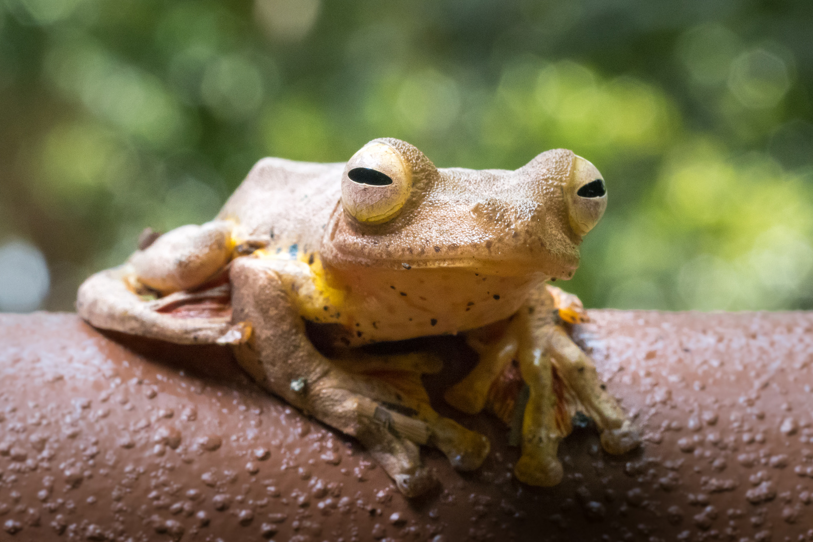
The true width of the frog seen at (x=385, y=292) is three centimetres.
